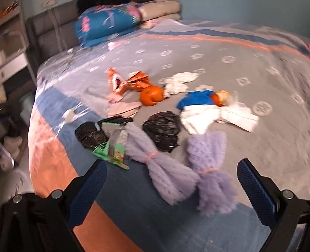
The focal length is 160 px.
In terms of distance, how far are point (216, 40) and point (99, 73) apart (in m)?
0.558

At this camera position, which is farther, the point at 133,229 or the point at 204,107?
the point at 204,107

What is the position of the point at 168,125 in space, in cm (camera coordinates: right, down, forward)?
(2.0, -0.1, 25.1)

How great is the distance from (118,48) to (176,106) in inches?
26.96

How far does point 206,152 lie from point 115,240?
17.5cm

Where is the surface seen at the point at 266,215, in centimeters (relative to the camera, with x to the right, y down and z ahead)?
(5.7, 4.9, 6.1)

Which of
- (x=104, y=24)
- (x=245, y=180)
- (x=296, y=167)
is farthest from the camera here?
(x=104, y=24)

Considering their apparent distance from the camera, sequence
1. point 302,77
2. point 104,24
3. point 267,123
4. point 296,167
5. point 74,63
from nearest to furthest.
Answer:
point 296,167 → point 267,123 → point 302,77 → point 74,63 → point 104,24

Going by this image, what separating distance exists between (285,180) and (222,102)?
0.661 ft

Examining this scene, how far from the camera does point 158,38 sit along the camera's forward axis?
0.841 m

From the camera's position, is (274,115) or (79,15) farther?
(79,15)

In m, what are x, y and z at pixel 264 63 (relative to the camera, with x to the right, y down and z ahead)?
(0.352, -0.203, 0.409)

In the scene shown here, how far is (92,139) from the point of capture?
0.947ft

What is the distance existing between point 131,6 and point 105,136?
1594 millimetres

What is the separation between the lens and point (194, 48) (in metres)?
0.624

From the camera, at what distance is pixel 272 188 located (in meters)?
0.066

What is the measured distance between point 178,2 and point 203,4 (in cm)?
40.1

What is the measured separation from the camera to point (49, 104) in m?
0.540

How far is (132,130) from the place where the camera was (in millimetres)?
259

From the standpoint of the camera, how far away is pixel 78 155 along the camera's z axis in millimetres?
298

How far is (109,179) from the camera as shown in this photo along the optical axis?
24.4 cm

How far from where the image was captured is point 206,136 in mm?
240
